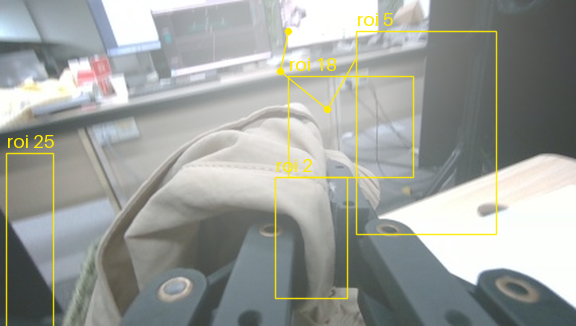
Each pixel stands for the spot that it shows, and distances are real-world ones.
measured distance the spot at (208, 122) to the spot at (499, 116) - 129 centimeters
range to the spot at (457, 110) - 135 centimeters
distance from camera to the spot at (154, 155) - 124 centimeters
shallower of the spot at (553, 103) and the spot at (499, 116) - The spot at (553, 103)
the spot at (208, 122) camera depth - 133 centimeters
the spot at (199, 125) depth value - 131 centimeters
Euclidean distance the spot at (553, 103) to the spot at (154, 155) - 158 centimeters
